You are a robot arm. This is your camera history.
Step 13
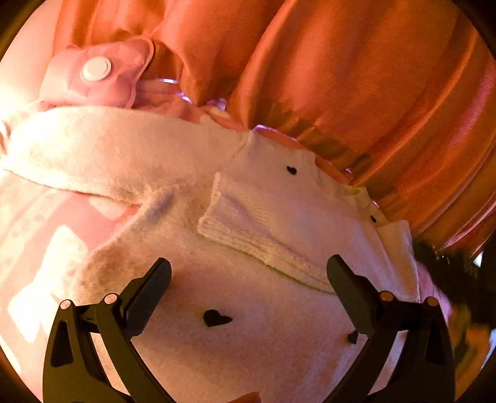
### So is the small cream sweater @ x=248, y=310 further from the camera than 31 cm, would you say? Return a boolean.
False

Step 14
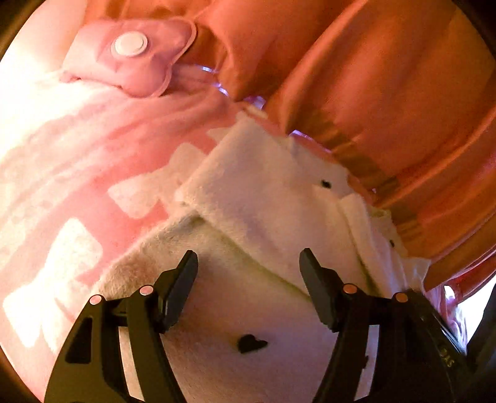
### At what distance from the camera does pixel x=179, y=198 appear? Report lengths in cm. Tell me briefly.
I'd say 15.4 cm.

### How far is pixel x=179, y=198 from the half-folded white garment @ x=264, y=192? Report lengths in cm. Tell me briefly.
Straight line: 7.8 cm.

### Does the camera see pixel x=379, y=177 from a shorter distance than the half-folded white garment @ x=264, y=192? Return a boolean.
False

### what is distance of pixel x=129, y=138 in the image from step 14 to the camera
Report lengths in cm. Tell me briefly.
16.8 cm from the camera.

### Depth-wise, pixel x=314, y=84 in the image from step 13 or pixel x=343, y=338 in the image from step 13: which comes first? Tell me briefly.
pixel x=343, y=338 in the image from step 13

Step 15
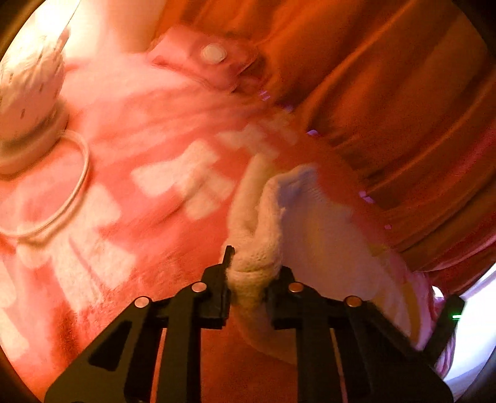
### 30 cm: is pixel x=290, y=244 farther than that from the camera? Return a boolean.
False

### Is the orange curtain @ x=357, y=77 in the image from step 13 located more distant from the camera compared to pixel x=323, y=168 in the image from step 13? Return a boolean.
False

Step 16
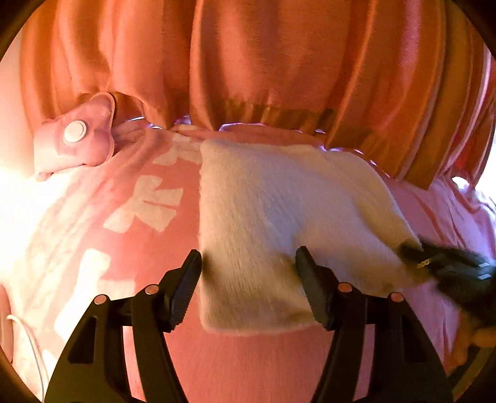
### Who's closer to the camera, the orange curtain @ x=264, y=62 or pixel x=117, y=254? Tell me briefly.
That would be pixel x=117, y=254.

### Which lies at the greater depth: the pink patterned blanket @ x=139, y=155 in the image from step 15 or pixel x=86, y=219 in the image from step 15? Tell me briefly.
The pink patterned blanket @ x=139, y=155 in the image from step 15 is further.

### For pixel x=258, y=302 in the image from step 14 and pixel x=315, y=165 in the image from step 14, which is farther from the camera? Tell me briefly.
Pixel x=315, y=165 in the image from step 14 is deeper.

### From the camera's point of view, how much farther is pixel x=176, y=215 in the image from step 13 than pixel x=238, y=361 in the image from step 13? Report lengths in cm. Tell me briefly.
6.8 cm more distance.

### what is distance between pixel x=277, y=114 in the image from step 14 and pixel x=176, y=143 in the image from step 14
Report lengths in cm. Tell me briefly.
Approximately 19.3 cm.

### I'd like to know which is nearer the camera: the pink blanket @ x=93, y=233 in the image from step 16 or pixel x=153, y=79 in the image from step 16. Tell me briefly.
I'd say the pink blanket @ x=93, y=233 in the image from step 16.

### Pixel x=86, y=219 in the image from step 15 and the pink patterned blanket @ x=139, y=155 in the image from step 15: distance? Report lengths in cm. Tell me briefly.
Just about 9.4 cm.

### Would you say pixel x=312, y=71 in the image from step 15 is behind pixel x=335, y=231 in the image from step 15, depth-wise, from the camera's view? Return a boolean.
True

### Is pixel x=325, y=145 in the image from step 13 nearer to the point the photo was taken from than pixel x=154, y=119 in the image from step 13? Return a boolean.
False

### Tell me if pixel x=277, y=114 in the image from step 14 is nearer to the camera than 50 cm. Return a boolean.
True

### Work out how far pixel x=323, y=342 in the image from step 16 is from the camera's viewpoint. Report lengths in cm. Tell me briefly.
Its depth is about 12.5 cm.

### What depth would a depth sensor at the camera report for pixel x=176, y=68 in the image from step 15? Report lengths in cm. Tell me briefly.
That's 32.2 cm.

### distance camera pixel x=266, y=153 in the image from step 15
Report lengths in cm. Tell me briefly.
Estimated at 31.2 cm.

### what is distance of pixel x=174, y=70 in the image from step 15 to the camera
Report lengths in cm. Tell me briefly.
That's 31.8 cm.

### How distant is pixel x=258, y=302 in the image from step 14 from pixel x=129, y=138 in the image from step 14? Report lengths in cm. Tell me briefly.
I'd say 20.3 cm.

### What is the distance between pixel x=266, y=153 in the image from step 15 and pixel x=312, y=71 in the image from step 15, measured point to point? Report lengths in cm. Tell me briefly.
About 26.3 cm.

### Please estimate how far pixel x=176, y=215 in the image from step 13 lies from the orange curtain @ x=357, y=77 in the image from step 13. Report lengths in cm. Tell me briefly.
Looks like 32.0 cm.

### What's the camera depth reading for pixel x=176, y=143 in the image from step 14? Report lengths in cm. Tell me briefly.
Pixel x=176, y=143 in the image from step 14 sits about 19.6 cm away.

